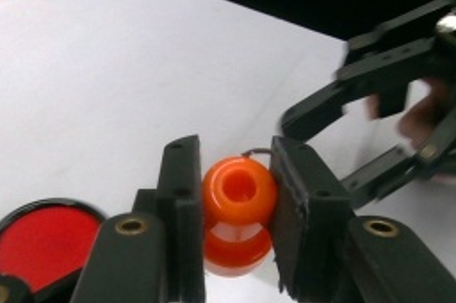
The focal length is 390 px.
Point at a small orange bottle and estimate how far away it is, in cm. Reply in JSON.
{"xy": [237, 182], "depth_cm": 10.5}
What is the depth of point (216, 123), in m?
0.308
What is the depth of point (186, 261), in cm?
8.4
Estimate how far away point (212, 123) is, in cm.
30.7
